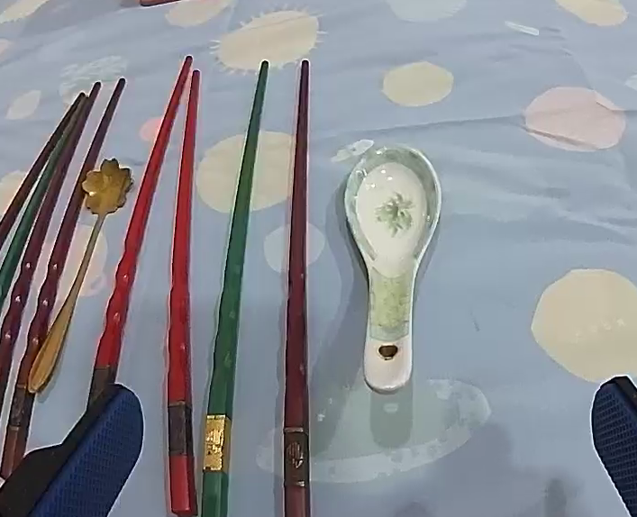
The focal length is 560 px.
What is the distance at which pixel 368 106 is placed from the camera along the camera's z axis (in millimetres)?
262

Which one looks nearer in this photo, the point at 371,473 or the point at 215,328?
the point at 371,473

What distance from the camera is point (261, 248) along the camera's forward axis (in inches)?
8.84

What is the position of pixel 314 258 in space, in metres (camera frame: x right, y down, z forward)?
(-0.001, 0.000, 0.216)

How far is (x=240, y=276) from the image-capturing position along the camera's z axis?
21.6cm

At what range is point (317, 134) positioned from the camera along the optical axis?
0.258m

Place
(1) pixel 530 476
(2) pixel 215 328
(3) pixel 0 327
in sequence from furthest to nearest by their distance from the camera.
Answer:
(3) pixel 0 327, (2) pixel 215 328, (1) pixel 530 476

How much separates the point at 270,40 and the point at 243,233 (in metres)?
0.147

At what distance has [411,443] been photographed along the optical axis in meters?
0.168

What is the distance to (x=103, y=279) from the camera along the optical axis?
9.09 inches

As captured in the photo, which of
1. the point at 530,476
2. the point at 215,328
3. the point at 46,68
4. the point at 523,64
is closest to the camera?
the point at 530,476

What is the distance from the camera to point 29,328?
0.218 meters

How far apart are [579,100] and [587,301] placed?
112 millimetres

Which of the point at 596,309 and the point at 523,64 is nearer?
the point at 596,309

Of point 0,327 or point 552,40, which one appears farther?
point 552,40

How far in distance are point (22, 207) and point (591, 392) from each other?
27.9cm

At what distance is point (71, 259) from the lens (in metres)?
0.241

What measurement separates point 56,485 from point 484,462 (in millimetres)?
126

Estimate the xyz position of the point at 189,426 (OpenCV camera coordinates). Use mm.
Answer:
(-45, 58, 183)

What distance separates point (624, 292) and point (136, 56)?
0.313m

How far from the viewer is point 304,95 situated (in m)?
0.274

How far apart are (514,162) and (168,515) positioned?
193 mm

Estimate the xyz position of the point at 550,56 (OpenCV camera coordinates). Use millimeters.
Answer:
(121, -107, 262)
